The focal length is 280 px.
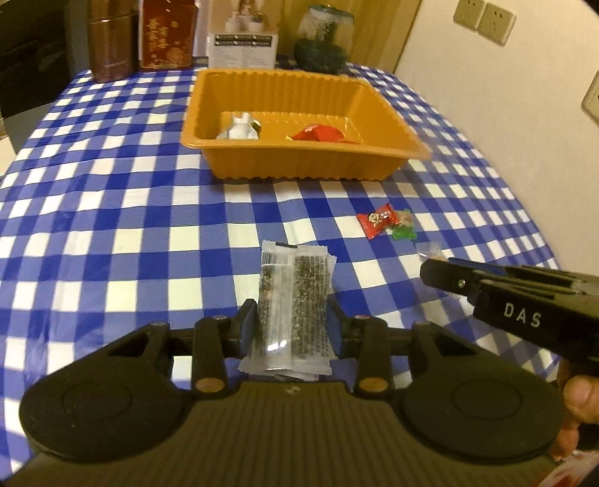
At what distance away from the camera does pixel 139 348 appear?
7.5cm

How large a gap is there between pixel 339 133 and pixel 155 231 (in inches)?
9.81

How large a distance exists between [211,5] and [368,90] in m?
0.324

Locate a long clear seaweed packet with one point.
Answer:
[296, 296]

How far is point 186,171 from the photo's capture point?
0.965 feet

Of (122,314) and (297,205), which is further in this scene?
(297,205)

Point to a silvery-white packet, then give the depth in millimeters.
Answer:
(240,127), 315 millimeters

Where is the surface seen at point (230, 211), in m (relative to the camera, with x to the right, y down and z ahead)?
(-0.061, -0.025, 0.271)

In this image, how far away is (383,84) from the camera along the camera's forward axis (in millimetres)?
609

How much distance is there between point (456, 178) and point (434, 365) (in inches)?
17.01

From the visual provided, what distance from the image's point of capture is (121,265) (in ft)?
0.685

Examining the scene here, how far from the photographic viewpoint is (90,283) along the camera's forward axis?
19.1 centimetres

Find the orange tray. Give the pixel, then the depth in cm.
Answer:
(300, 168), 29.8 cm

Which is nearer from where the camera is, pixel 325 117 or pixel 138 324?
pixel 138 324

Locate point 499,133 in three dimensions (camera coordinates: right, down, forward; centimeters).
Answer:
(43.2, -21.5, 43.5)

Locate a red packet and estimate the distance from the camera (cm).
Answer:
[318, 133], 32.7 cm

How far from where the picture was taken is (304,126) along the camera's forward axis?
39.7 cm

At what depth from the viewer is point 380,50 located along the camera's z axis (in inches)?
24.93

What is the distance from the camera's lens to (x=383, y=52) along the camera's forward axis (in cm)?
64.1

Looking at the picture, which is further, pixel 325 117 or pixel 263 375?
pixel 325 117

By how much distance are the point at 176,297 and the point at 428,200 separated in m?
0.322
